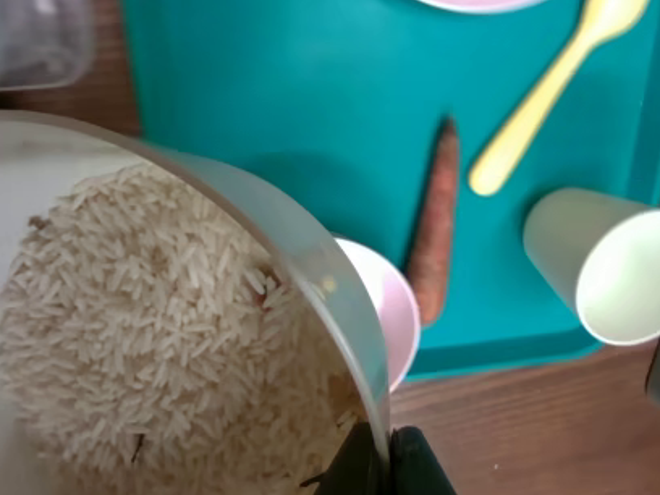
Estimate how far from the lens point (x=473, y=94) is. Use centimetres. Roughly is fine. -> 29 centimetres
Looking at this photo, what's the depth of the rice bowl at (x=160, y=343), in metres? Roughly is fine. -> 0.13 metres
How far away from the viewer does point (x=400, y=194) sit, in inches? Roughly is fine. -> 12 inches
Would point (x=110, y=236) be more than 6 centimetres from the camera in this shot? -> Yes
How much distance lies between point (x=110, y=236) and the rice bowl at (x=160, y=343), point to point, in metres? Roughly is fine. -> 0.03 metres
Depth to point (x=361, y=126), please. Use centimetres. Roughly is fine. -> 29 centimetres
